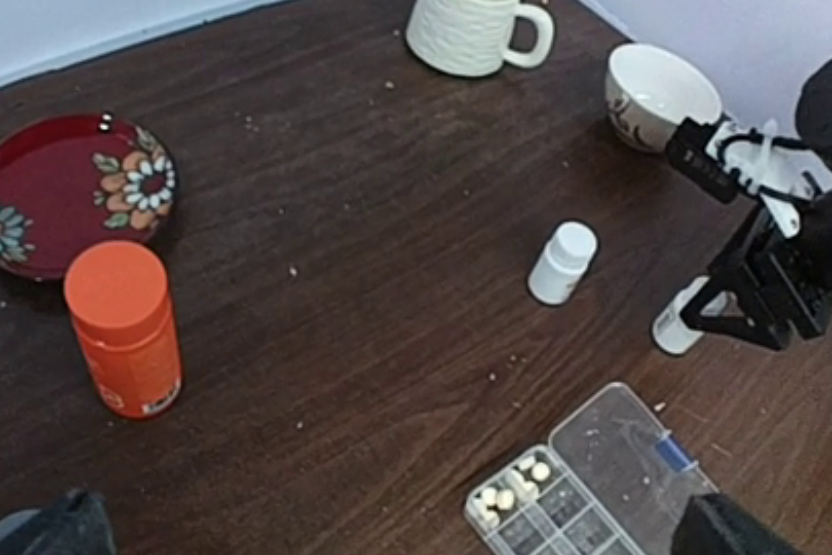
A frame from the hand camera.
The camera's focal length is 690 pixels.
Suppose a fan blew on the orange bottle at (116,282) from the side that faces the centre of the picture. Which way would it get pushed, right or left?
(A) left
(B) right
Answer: A
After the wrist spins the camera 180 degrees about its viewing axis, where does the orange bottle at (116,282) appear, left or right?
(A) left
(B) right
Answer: B
